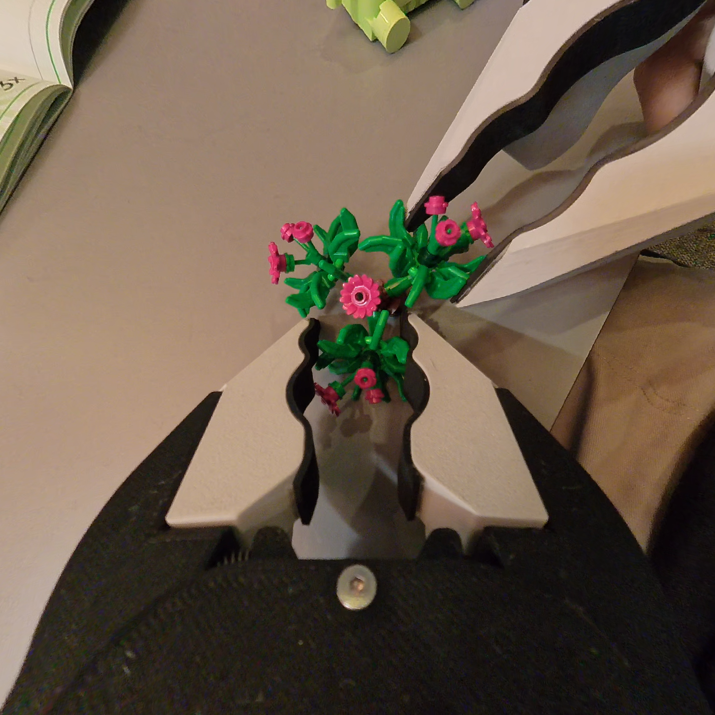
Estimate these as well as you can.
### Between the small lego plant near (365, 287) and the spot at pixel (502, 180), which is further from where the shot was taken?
The spot at pixel (502, 180).

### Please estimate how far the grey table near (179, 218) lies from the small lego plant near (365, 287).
120 mm.

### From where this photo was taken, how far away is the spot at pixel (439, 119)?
173 mm.

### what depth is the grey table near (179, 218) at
173 mm.

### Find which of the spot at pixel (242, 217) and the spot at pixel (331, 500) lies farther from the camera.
The spot at pixel (242, 217).

